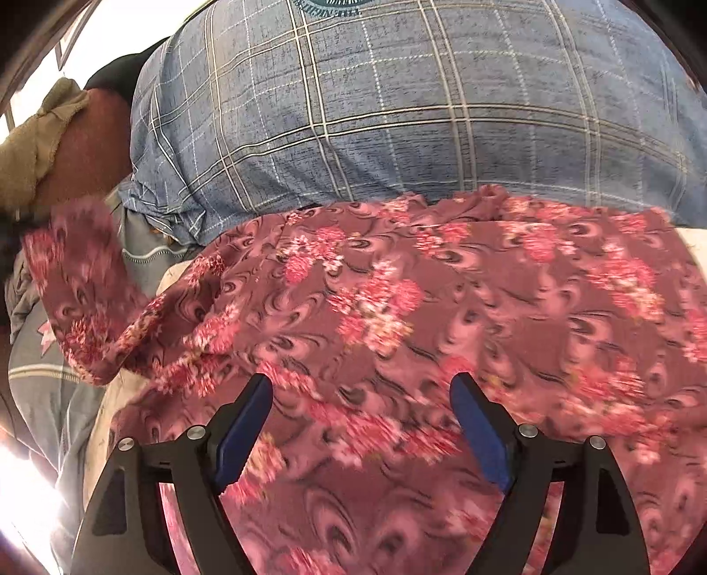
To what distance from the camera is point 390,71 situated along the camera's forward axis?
22.3 cm

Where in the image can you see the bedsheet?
[49,376]

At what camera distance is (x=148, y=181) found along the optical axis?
0.38 meters

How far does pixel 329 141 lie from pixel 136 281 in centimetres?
37.0

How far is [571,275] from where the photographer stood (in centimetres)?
13.2

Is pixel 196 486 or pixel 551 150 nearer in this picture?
pixel 196 486

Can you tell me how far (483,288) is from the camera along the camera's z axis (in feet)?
0.48

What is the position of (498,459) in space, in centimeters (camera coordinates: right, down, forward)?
(4.0, 4.4, 6.0)

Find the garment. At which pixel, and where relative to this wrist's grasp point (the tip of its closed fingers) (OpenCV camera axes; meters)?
(398, 310), offset (0.021, -0.032, 0.021)

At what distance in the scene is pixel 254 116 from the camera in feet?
0.95

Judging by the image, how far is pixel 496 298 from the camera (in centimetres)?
13.8

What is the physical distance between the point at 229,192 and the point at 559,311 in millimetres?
429

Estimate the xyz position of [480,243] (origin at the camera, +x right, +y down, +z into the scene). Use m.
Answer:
(0.083, -0.039, 0.169)

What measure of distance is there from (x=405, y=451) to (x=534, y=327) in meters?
0.09

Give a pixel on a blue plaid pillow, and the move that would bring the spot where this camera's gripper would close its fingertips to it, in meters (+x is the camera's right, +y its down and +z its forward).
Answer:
(398, 111), offset (0.044, -0.247, 0.118)

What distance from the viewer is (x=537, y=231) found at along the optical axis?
16.4 cm

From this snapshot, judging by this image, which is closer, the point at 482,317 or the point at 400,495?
the point at 400,495

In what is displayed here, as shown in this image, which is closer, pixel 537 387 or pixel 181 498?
pixel 181 498

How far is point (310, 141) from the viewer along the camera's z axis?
0.962 ft

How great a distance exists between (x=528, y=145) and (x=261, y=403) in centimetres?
32.9
